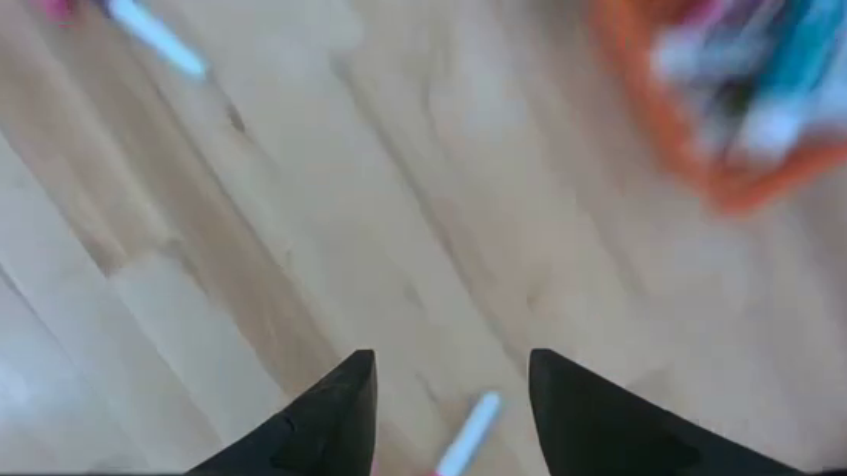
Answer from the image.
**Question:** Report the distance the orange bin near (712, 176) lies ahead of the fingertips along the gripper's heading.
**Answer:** Approximately 9.4 cm.

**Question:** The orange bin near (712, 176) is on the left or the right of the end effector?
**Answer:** Right.

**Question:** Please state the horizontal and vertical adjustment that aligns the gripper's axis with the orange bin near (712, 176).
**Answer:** 10.6 cm to the right; 2.6 cm up.

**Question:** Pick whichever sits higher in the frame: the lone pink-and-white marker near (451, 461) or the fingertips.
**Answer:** The fingertips.

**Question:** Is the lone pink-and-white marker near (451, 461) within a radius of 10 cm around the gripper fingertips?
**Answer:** no

